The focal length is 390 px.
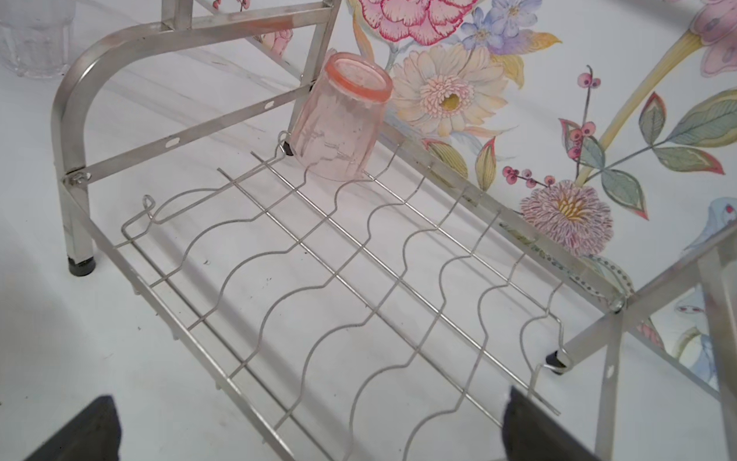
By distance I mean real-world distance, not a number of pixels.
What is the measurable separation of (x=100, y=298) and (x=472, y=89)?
42.8cm

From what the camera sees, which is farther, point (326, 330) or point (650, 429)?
point (650, 429)

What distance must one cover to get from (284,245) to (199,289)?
0.265 feet

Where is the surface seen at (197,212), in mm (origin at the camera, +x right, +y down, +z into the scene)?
(-148, -14, 317)

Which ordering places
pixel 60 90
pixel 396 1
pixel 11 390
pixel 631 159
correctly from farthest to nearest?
pixel 396 1 > pixel 631 159 > pixel 11 390 > pixel 60 90

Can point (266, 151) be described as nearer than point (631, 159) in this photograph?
Yes

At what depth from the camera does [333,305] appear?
31.7 cm

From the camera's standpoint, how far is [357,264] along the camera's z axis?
353 millimetres

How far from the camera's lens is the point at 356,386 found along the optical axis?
284 mm

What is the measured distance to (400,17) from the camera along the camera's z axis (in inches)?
18.78

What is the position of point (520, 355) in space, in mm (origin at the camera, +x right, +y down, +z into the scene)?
(124, 97, 367)

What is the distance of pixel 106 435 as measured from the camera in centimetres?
8.5

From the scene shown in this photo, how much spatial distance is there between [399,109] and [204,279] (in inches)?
13.65

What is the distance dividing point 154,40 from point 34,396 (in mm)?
196

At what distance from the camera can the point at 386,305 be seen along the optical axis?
33.9 cm

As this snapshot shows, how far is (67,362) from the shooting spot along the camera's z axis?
21.4 cm

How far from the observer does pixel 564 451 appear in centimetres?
8.4
